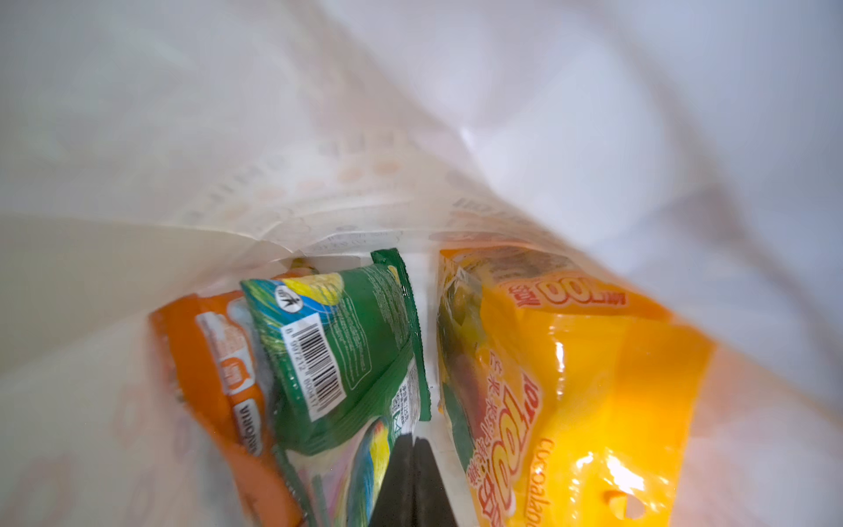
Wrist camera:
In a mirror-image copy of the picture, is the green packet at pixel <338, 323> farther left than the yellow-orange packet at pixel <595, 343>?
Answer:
No.
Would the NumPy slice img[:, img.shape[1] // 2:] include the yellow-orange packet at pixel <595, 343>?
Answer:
Yes.
